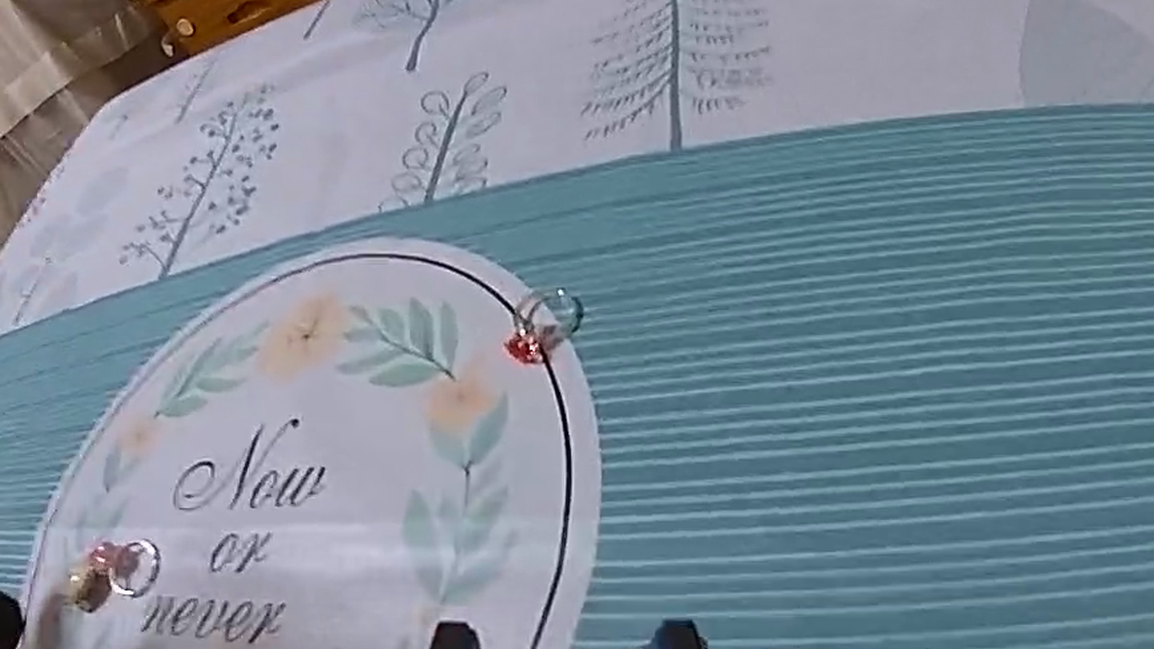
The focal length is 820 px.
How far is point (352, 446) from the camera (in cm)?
20.7
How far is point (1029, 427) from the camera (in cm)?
14.3
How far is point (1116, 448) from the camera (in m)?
0.132
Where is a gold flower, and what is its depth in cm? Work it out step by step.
Pixel: (310, 333)
Endpoints: (268, 375), (342, 305)
Span in the image = √((342 − 268)² + (375 − 305)²) = 102 px
True span ≈ 3.1 cm
Distance = focal length × true span ÷ span in the image = 820 × 3.1 ÷ 102 = 24.9 cm
